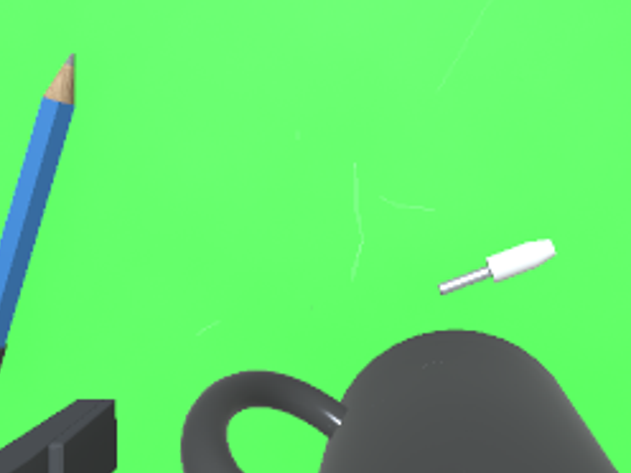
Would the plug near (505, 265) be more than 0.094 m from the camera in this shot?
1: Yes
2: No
1
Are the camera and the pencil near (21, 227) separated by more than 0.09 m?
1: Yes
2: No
1
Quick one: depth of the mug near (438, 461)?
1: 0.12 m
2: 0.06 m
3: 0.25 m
1
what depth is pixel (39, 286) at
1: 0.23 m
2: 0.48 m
1
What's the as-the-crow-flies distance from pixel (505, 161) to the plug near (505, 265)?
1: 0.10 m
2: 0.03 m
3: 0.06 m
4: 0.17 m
2
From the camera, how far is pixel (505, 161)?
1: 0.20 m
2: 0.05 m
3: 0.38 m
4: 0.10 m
1
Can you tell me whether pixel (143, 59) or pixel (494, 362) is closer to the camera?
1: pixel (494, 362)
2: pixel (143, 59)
1
